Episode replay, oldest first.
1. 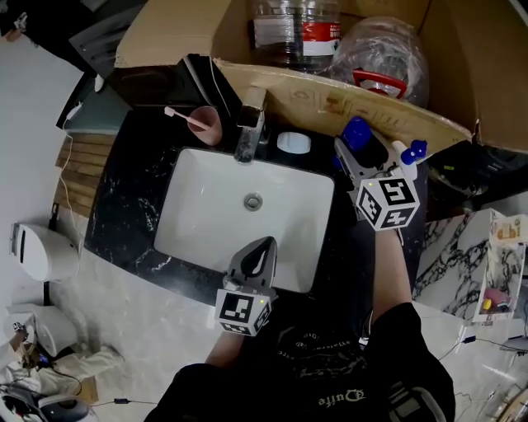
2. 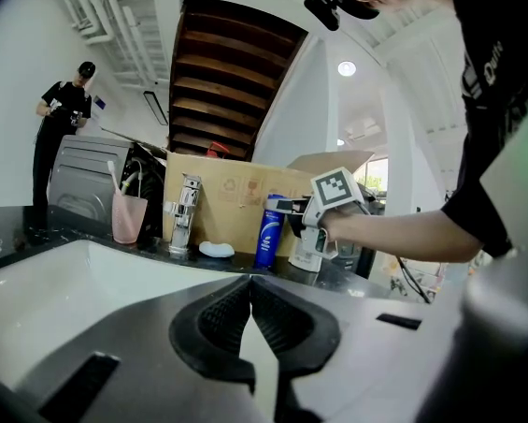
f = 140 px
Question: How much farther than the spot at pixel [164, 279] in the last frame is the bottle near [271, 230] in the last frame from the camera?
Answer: 0.156 m

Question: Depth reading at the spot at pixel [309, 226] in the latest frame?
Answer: 0.263 m

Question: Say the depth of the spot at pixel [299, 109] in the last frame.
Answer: 1.126 m

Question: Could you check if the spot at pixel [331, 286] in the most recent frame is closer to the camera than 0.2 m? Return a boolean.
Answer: false

